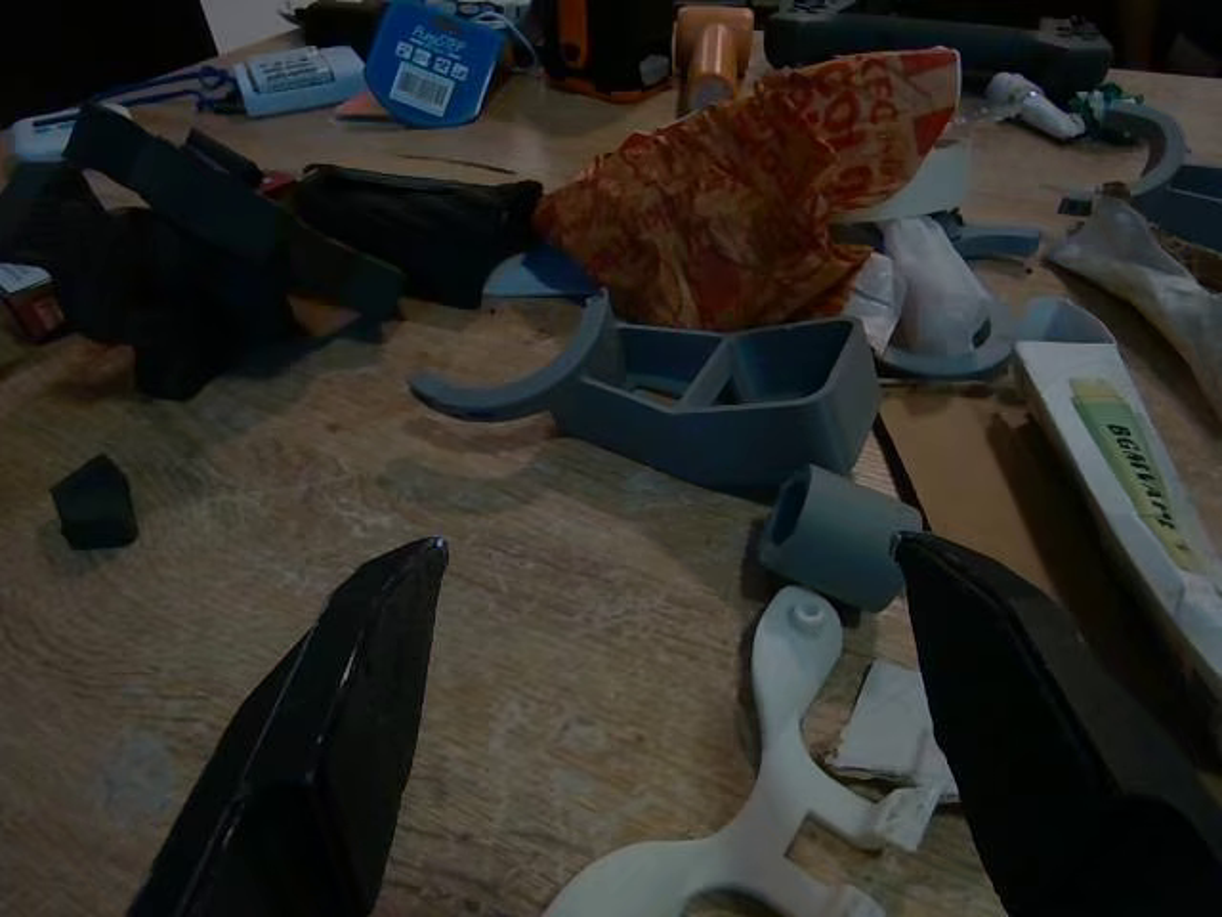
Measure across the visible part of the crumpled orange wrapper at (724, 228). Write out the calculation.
True span ≈ 12.5 cm
Endpoints: (601, 284), (944, 130)
Span in the image = √((944 - 601)² + (284 - 130)²) = 376 px
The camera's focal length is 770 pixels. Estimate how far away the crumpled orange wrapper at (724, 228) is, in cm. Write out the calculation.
Distance = focal length · true span / span in the image = 770 · 12.5 / 376 = 25.6 cm
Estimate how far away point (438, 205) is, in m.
0.293
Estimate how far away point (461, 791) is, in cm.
15.3
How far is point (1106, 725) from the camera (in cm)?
6.7
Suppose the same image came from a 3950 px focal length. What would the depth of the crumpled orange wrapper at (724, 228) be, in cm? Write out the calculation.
Distance = focal length · true span / span in the image = 3950 · 12.5 / 376 = 131.3 cm
